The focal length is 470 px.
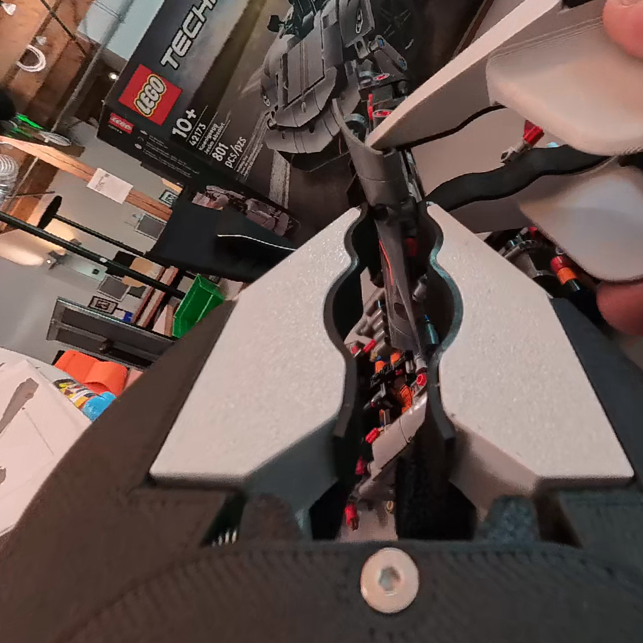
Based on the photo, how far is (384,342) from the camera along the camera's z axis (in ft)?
0.766

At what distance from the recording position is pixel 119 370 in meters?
2.297

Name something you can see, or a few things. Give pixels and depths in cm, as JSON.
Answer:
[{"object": "lego model", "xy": [388, 279], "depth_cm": 15.8}]

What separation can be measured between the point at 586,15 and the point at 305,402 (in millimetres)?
109

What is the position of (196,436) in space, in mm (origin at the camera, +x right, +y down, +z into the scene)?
(-17, 16, 75)

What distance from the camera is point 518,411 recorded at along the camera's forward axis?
0.070 meters

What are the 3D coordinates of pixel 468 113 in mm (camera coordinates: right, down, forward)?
(41, -58, 119)

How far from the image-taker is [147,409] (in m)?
0.080

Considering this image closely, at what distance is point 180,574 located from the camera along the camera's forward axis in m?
0.057

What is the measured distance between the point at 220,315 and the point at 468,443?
0.172ft

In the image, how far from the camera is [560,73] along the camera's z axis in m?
0.096

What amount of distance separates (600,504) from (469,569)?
0.069ft

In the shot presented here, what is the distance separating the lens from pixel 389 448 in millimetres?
223

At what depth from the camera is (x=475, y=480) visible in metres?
0.070
